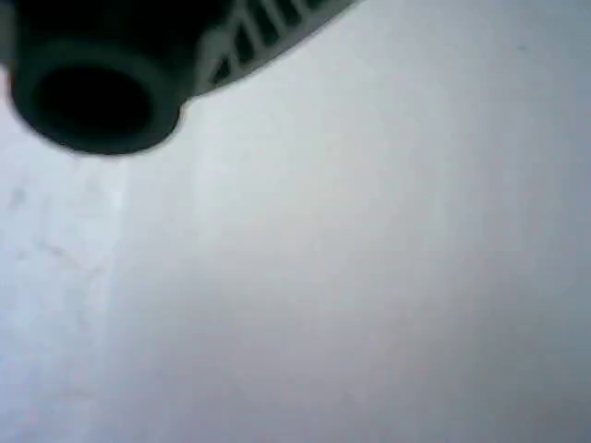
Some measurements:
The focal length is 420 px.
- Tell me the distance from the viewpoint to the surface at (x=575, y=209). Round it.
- about 21 centimeters
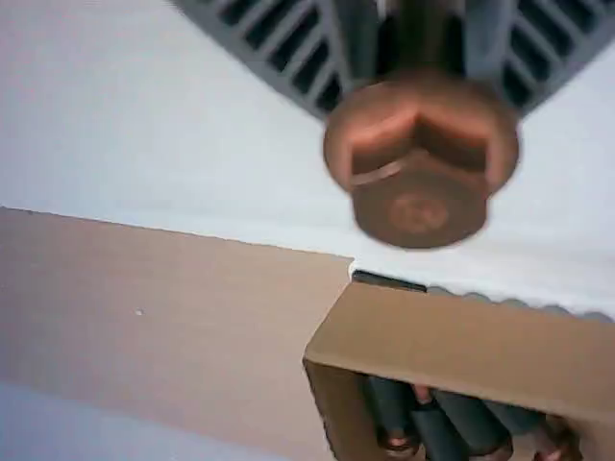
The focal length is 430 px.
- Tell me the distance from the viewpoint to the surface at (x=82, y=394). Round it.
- about 21 centimeters
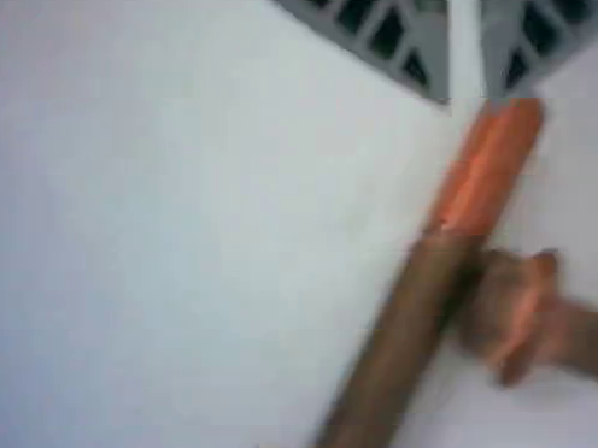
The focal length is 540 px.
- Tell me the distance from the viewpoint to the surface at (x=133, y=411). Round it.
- about 23 centimeters
